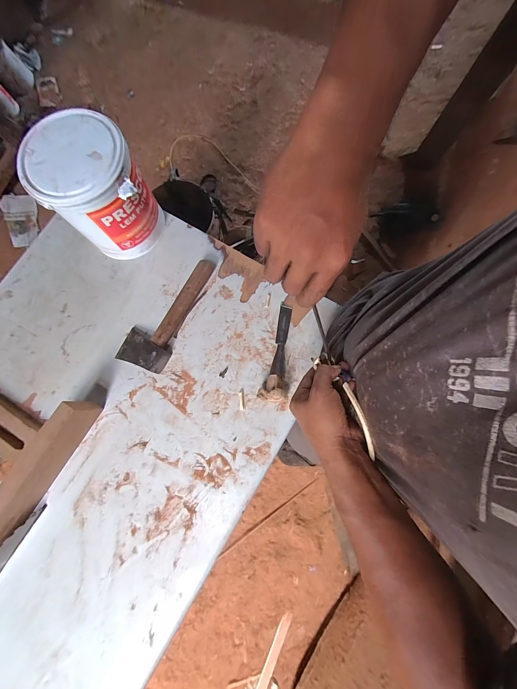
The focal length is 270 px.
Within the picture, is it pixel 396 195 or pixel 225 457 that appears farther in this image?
pixel 396 195

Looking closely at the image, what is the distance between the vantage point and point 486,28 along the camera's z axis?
3.654 feet

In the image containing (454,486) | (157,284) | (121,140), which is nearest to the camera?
(454,486)

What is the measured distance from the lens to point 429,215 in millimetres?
1191

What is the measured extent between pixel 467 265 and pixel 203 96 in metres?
1.970

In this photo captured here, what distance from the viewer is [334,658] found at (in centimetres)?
91.0

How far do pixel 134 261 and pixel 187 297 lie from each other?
165 millimetres

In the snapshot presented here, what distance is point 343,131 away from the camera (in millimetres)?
196

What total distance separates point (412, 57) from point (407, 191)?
1.243 meters

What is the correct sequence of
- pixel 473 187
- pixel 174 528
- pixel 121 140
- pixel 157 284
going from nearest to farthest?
1. pixel 121 140
2. pixel 174 528
3. pixel 157 284
4. pixel 473 187

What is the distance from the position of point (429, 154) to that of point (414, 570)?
57.85 inches

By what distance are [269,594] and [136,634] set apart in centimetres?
87.7

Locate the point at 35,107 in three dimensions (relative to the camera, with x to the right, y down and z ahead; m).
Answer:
(-1.243, -1.319, 1.538)

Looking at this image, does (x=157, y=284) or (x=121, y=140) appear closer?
(x=121, y=140)

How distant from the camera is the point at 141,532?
0.511 metres

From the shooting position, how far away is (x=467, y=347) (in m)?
0.201

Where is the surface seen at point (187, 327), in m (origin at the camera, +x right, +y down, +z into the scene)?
(-0.156, -0.037, 0.595)

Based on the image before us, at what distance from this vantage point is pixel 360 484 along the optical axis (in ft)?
0.981

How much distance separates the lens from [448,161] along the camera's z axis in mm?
1143

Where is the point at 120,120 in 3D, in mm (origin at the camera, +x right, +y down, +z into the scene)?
(-750, -1214, 1495)

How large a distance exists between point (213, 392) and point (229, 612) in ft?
3.758

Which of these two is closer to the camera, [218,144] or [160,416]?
[160,416]

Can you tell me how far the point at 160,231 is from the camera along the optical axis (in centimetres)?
63.8
